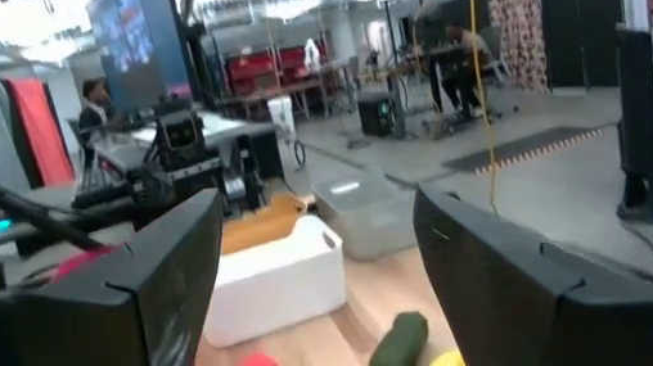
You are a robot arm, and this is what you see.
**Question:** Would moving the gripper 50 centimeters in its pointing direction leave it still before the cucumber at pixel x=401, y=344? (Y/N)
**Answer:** N

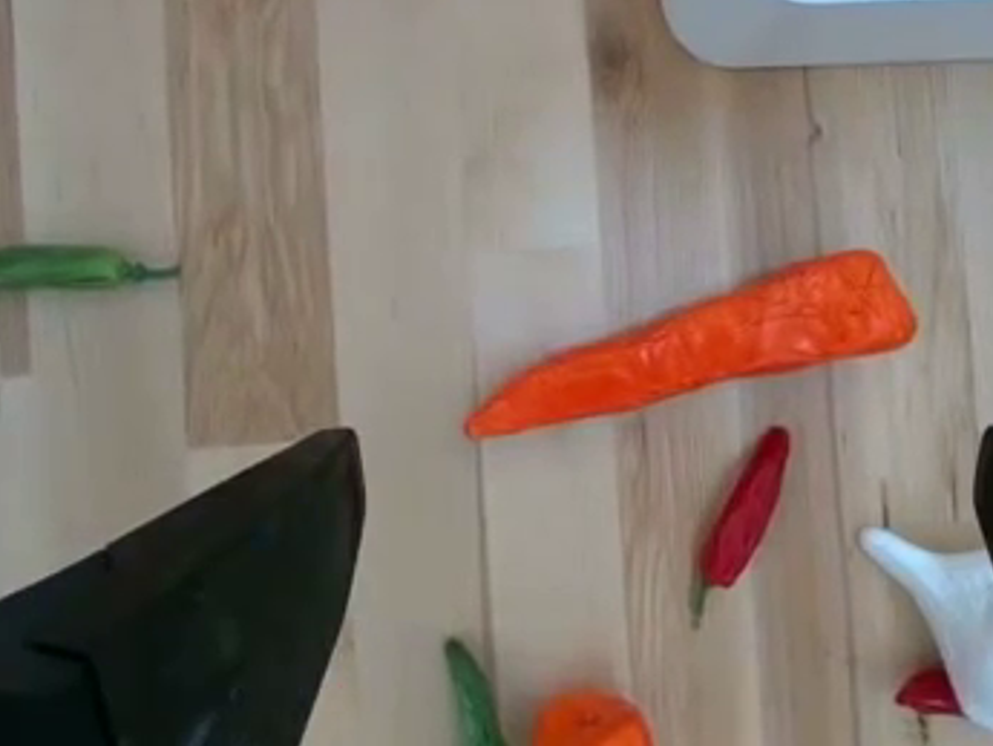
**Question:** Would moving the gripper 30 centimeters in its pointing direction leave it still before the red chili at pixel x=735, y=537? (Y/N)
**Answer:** N

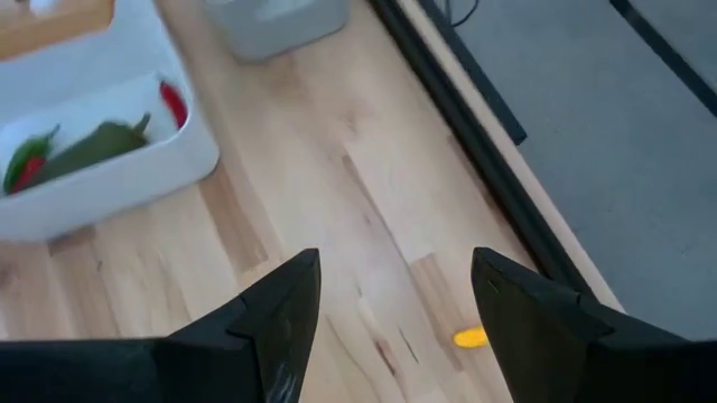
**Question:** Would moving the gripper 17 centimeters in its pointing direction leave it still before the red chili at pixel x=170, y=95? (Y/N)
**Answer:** Y

